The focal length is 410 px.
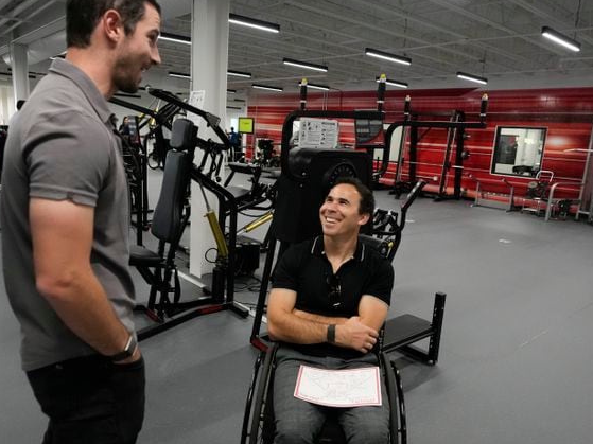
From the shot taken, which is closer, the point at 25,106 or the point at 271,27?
the point at 25,106

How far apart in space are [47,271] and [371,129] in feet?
6.17

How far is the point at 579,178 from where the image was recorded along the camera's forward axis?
32.9 ft

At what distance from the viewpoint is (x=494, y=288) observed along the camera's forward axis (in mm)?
4357

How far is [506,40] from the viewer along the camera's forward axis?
29.0ft

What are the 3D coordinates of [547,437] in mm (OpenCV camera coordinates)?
(1266, 1084, 2199)

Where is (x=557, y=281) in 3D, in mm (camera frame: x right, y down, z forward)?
(2901, 651, 4767)

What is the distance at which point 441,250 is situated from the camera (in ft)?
18.9

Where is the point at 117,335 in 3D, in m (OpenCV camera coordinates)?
(-0.38, 0.24, 0.87)

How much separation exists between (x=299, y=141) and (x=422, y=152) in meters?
11.2

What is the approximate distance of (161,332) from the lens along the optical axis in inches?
114

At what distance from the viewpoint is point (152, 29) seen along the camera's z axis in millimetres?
912

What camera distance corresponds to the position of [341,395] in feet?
5.04

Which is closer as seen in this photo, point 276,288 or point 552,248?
point 276,288

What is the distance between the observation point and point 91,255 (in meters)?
0.86

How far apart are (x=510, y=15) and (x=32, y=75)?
1759cm

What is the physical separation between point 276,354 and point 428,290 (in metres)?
2.82

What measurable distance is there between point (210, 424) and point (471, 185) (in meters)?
11.4

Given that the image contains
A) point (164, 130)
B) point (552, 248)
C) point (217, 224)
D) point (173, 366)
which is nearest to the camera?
point (173, 366)

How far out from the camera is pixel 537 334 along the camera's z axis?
339cm

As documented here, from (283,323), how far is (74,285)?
1098 millimetres

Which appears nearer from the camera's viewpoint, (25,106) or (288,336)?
(25,106)

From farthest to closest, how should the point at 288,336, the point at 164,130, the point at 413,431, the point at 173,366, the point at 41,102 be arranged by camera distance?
the point at 164,130 > the point at 173,366 > the point at 413,431 > the point at 288,336 > the point at 41,102
